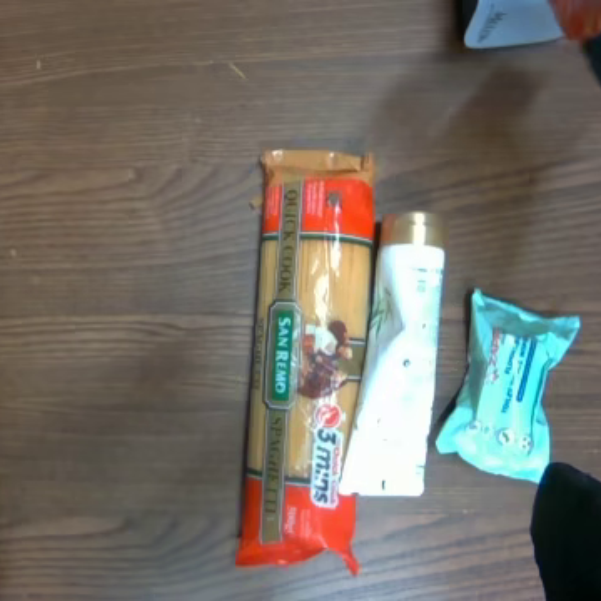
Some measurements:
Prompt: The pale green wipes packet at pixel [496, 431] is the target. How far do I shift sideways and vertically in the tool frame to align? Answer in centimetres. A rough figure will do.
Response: right: 19, down: 19

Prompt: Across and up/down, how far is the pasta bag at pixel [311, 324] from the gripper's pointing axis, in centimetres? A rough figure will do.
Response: right: 5, down: 12

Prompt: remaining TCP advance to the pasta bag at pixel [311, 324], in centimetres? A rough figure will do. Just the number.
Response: 28

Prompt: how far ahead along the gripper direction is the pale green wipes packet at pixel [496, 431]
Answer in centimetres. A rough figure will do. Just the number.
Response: 24

